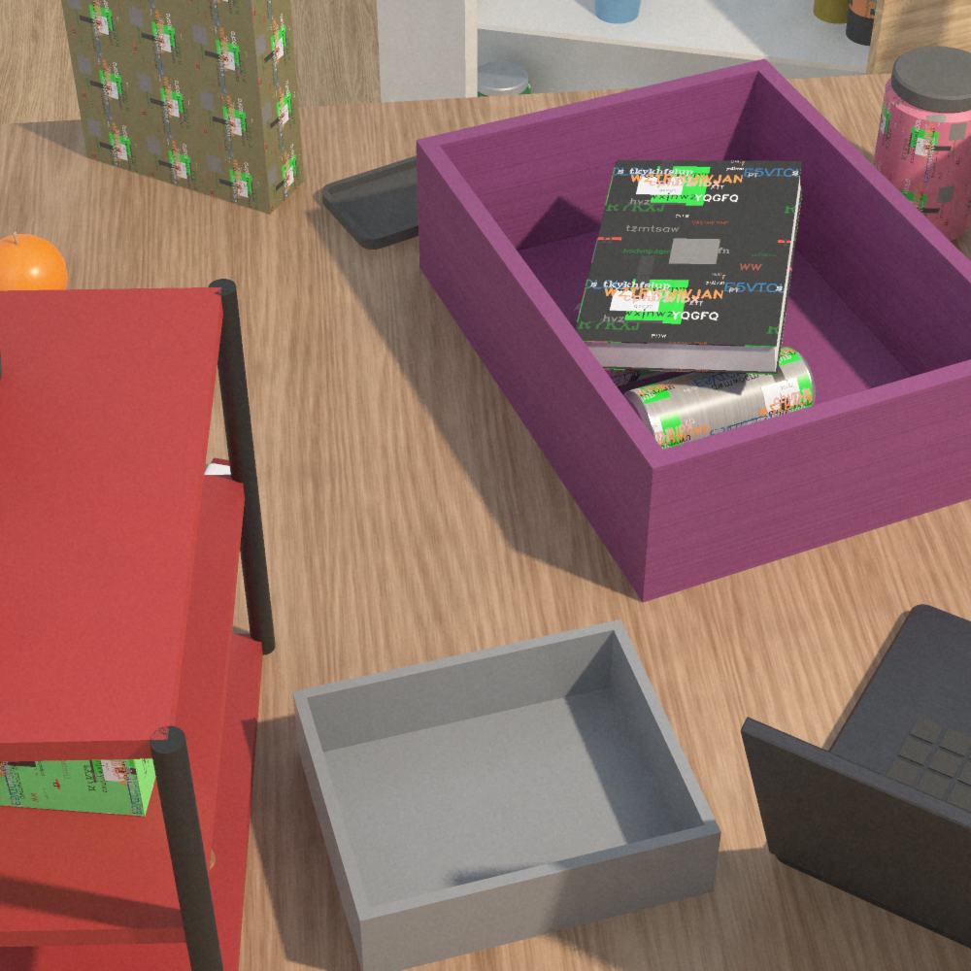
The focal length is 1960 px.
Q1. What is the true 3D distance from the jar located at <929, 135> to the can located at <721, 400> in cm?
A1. 31 centimetres or so.

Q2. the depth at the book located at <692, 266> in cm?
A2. Close to 139 centimetres.

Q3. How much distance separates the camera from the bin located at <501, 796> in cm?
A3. Somewhere near 117 centimetres.

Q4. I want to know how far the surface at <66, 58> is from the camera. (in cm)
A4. Around 301 centimetres.

